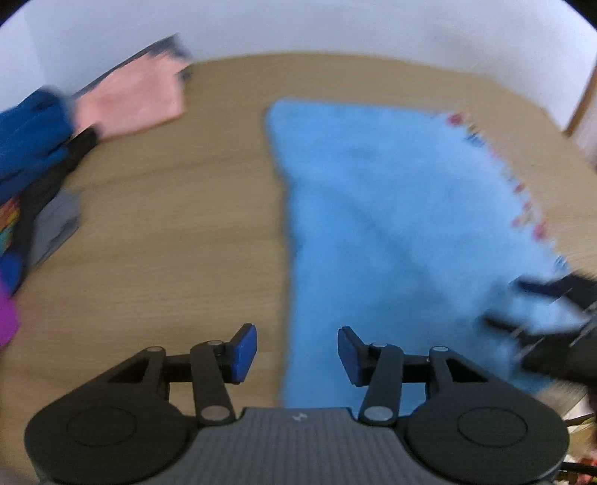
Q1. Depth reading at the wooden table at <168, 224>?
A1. roughly 283 mm

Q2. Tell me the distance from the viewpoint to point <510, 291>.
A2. roughly 237 mm

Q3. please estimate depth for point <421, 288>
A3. roughly 237 mm

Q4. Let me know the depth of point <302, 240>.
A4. roughly 262 mm

